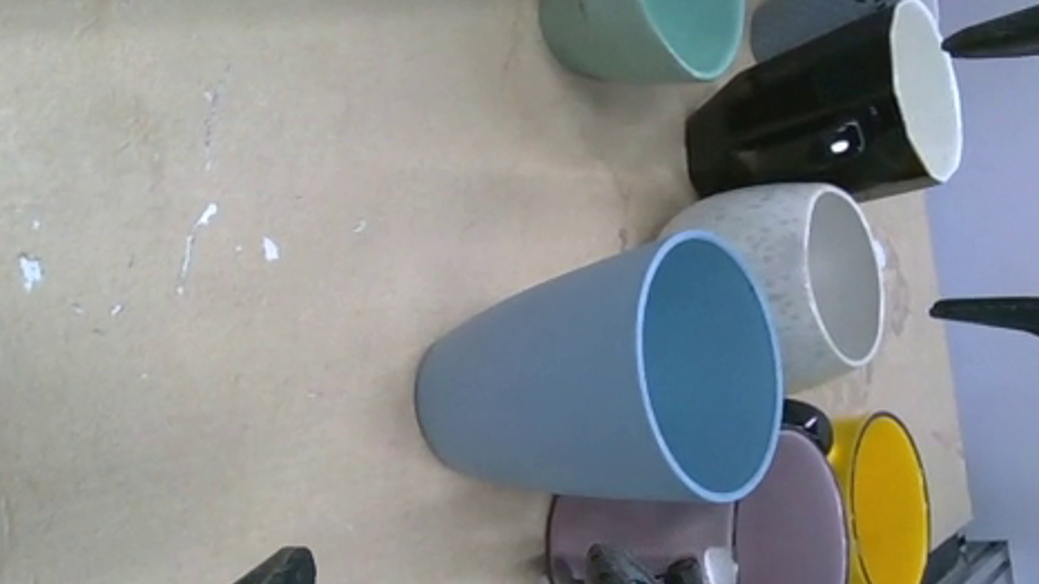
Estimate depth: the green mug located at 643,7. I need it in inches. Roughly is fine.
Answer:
13
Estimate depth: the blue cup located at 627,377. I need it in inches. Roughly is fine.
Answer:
9
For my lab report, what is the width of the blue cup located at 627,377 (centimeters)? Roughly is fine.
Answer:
7
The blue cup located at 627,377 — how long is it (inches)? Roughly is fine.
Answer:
5
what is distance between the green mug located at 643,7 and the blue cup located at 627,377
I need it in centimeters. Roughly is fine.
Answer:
18
